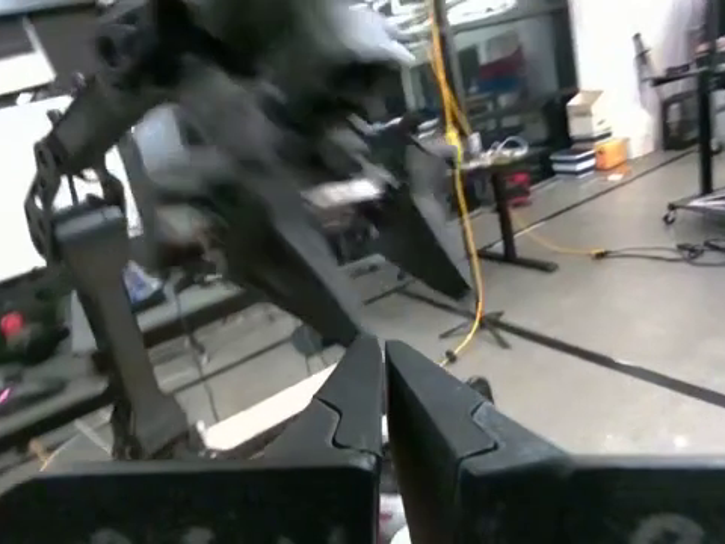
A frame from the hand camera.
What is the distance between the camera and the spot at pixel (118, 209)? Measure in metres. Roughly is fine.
0.48 m
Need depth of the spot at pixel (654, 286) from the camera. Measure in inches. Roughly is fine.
107 in
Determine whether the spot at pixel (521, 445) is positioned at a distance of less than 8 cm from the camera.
Yes
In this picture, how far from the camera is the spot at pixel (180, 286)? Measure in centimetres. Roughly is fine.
112 cm
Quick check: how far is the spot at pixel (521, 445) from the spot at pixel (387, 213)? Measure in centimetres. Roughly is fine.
22 cm
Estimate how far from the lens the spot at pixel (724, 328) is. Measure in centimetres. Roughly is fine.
220 cm
